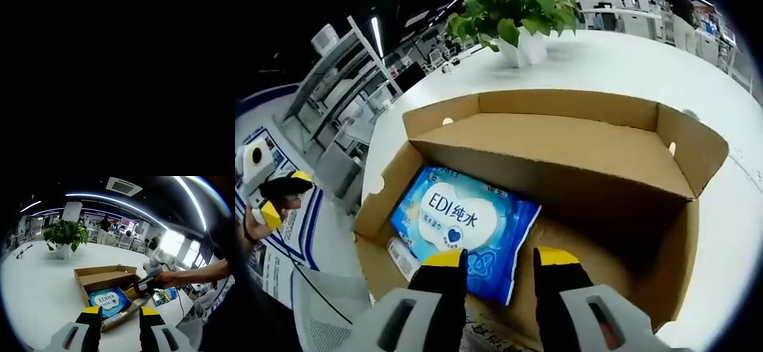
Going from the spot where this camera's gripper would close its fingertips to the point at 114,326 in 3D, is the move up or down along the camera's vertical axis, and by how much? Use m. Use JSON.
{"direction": "down", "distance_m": 0.152}

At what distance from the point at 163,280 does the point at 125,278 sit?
0.614 feet

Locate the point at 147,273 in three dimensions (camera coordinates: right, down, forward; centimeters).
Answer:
(10.3, 0.5, 29.2)

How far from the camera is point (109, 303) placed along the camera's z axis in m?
0.28

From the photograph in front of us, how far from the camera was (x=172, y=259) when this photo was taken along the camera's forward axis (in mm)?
3801

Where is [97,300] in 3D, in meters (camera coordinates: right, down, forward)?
(-0.088, 0.110, 0.268)

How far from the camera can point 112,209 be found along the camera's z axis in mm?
4382

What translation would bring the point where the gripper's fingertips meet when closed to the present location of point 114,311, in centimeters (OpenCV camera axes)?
(-2.3, 10.1, 13.9)

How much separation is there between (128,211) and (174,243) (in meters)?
3.58

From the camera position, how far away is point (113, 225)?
5.73 metres

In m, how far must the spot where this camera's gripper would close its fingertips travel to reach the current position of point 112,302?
0.19

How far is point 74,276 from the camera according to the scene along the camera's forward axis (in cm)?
34.0

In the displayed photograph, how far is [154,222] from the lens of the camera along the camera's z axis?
4364 mm

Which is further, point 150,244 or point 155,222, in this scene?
point 155,222

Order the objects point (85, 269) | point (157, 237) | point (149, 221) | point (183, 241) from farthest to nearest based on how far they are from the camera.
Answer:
1. point (149, 221)
2. point (183, 241)
3. point (157, 237)
4. point (85, 269)

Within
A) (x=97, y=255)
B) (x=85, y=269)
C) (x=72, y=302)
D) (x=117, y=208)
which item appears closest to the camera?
(x=72, y=302)

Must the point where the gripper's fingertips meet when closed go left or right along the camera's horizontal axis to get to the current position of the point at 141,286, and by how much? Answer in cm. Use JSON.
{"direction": "right", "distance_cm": 7.8}

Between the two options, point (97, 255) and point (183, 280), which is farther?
point (97, 255)

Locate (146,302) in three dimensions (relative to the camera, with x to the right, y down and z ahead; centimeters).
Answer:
(13.9, 17.1, 38.0)

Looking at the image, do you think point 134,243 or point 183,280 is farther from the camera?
point 134,243

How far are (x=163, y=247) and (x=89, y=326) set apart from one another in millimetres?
5486

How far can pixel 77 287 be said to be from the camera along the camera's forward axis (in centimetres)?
32.2

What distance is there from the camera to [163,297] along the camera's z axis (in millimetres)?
456

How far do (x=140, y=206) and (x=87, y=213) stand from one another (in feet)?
14.11

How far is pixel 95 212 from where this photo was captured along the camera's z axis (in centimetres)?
462.3

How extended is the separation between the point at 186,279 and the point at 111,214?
6.83 meters

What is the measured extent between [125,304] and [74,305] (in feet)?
0.71
